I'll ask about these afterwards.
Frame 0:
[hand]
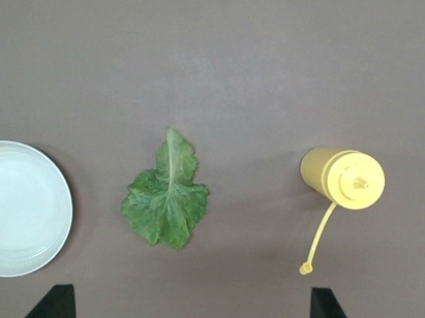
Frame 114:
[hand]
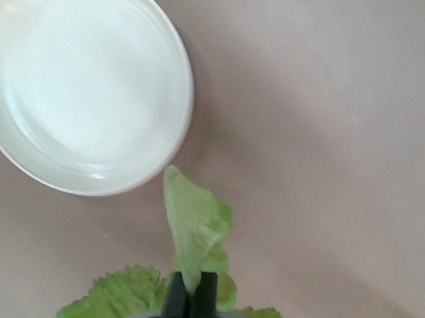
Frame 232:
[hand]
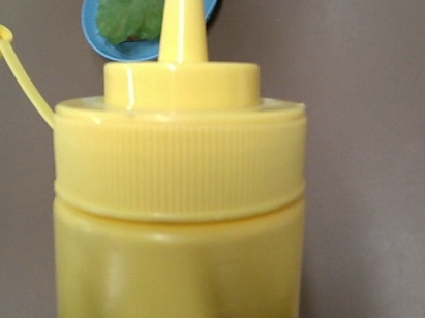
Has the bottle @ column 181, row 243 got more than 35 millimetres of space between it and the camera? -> Yep
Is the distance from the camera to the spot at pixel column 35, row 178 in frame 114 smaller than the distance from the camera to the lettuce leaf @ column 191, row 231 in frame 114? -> Nope
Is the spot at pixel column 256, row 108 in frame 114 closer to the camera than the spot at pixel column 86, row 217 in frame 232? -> Nope
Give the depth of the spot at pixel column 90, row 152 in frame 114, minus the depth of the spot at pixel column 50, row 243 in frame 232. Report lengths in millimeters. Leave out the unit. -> -94
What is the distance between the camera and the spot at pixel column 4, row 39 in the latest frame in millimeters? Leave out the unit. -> 153
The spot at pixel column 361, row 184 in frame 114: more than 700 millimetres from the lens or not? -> Nope
